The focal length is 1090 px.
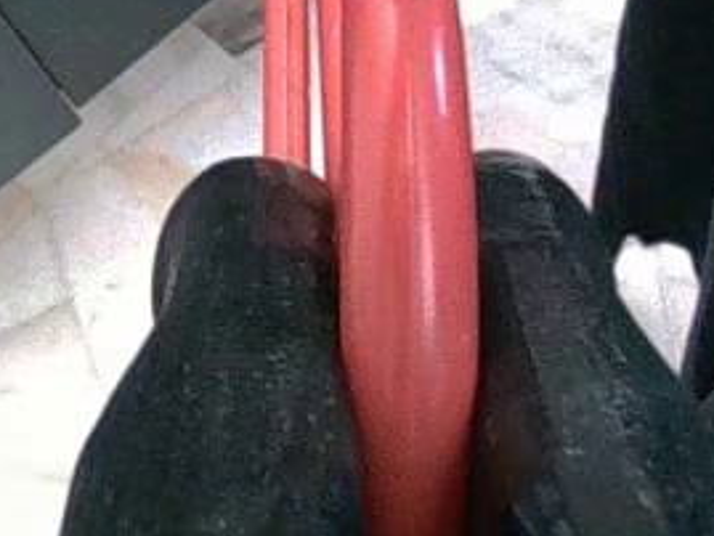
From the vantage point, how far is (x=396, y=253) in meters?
0.069

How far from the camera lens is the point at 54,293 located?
0.933 m

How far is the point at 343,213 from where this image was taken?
2.83 inches

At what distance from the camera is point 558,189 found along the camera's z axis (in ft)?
0.285

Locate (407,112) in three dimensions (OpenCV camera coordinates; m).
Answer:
(0.003, -0.010, 0.070)

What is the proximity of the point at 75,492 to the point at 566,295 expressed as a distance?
33 millimetres

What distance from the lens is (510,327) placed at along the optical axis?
0.070 metres

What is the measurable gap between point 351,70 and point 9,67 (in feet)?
2.081

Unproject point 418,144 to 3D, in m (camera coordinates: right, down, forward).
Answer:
(0.004, -0.008, 0.070)

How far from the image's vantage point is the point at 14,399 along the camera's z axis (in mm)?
902

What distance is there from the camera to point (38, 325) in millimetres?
923

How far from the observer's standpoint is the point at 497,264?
76 mm

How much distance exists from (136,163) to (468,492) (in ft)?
3.062

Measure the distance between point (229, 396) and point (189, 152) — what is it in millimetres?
920

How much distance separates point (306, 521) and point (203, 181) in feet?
0.118

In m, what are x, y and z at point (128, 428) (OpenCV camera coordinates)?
(-0.013, 0.009, 0.064)

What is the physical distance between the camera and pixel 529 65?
943mm

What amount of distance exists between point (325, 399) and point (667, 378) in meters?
0.021
